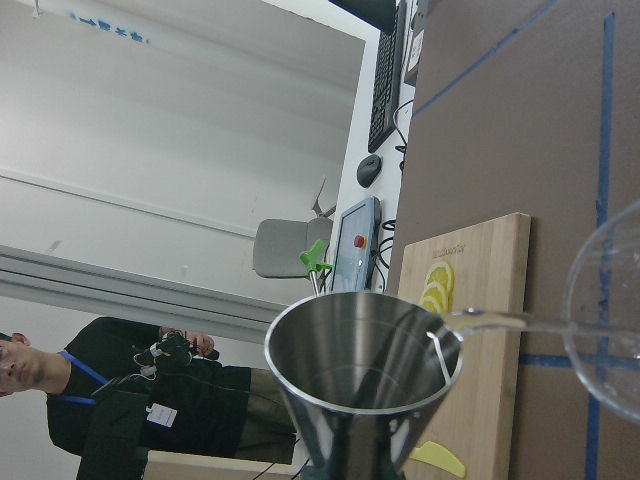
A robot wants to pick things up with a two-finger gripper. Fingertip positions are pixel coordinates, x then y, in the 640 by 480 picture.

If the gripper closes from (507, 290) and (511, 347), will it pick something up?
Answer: No

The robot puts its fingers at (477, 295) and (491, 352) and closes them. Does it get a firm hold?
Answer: Yes

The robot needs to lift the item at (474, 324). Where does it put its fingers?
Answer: [[483, 346], [485, 299]]

